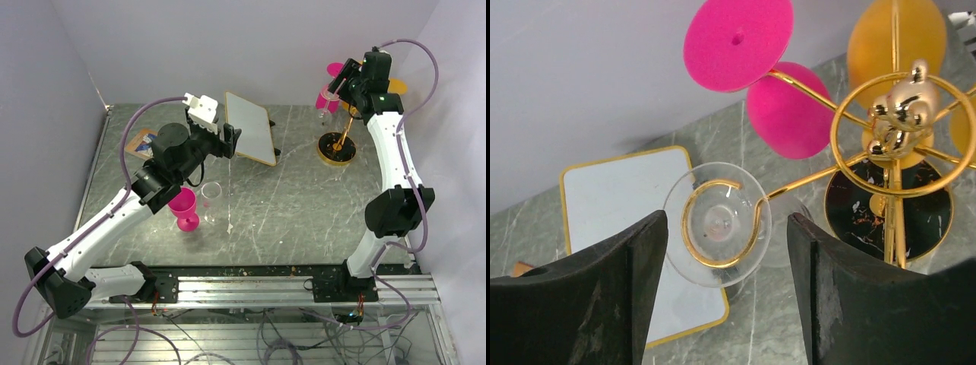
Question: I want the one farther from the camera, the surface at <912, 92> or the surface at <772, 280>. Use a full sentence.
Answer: Between the surface at <772, 280> and the surface at <912, 92>, the one that lies farther from the camera is the surface at <772, 280>.

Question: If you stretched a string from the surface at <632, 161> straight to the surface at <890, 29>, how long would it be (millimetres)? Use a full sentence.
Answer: The actual distance between the surface at <632, 161> and the surface at <890, 29> is close to 419 mm.

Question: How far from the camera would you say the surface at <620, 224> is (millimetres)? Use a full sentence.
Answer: From where the picture was taken, the surface at <620, 224> is about 465 mm away.

